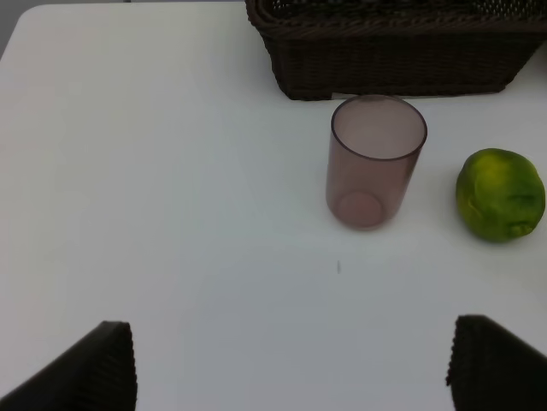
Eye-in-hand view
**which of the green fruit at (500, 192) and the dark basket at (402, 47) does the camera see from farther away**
dark basket

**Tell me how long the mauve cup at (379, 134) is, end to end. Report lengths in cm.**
10.6

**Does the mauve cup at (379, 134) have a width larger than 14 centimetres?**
No

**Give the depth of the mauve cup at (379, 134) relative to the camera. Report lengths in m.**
0.394

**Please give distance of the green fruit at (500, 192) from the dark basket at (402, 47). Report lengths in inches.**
6.3

